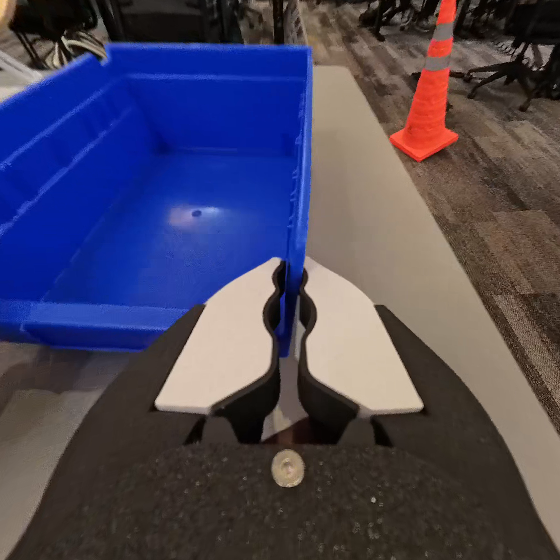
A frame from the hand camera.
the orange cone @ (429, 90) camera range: 1.394 metres
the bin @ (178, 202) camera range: 0.285 metres
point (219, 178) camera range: 0.309 metres
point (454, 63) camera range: 2.629 metres
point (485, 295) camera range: 1.018 metres
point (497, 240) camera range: 1.185 metres
